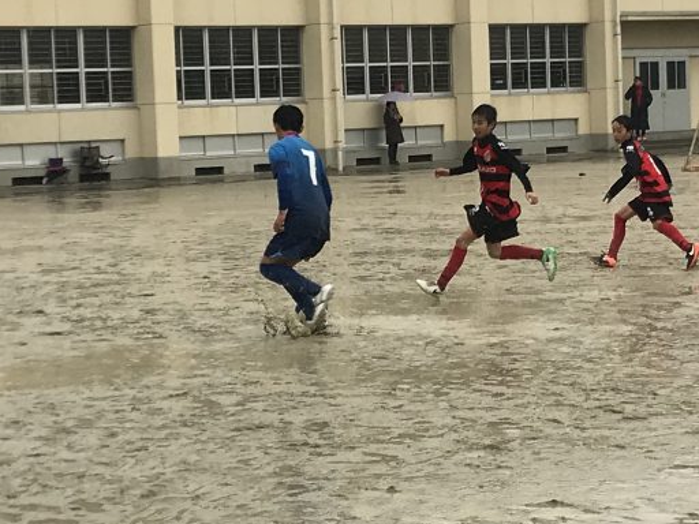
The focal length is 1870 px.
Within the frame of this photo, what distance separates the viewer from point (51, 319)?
47.0 ft

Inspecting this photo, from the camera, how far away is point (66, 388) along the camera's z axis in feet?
36.0

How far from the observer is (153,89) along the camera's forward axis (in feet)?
129

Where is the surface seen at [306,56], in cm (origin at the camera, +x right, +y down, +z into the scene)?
(-98, -467, 4244)

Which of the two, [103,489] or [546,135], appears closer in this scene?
[103,489]

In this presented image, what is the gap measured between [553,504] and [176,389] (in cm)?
390

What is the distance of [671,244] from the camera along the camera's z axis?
19.1 m

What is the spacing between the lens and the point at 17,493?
802cm

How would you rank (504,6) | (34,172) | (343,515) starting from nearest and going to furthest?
(343,515) < (34,172) < (504,6)

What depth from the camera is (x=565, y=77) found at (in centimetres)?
4754

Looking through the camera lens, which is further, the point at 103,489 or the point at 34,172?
the point at 34,172

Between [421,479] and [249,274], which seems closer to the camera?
[421,479]

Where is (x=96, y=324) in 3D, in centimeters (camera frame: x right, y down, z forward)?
(-189, 46, 1398)

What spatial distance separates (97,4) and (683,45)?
58.6 feet

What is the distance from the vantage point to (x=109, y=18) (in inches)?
1544

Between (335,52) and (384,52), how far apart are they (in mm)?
2182

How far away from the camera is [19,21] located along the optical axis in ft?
124

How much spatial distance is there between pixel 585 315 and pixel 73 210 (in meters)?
17.3

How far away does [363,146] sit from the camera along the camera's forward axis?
43675mm

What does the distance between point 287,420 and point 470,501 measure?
228 cm

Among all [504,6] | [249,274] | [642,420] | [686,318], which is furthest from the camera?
[504,6]

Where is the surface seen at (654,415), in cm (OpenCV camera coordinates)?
(151, 76, 923)

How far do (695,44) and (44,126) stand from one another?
64.5 ft
